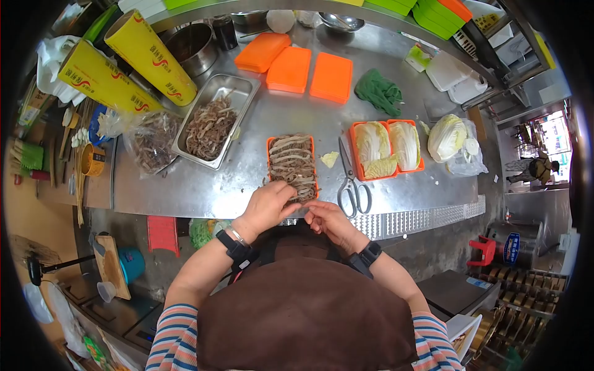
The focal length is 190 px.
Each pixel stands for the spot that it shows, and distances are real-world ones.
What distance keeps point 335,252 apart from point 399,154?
1.074ft

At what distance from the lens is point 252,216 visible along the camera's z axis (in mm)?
381

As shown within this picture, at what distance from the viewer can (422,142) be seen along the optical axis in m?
0.551

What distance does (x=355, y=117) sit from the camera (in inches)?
20.69

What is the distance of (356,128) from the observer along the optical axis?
483 mm

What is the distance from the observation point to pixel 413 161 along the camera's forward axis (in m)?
0.482

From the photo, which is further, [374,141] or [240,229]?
[374,141]

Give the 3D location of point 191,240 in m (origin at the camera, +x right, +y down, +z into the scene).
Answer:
(-0.566, 0.306, 0.909)

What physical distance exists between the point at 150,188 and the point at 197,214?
178mm

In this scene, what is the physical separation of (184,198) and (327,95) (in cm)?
50.6

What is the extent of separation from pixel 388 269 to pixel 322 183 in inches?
10.97

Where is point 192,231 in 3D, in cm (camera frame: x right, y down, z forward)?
(-54.7, 24.8, 90.6)

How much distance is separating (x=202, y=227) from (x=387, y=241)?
1.334 metres

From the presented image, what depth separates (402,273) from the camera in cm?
30.8

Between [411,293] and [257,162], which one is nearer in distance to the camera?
[411,293]

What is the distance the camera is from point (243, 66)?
463mm

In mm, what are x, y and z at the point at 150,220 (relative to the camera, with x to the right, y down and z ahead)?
(-879, 214, 915)

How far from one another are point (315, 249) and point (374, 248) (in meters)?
0.129

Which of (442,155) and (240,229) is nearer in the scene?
(240,229)

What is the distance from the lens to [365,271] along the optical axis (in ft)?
1.069

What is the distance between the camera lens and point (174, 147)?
0.422 metres
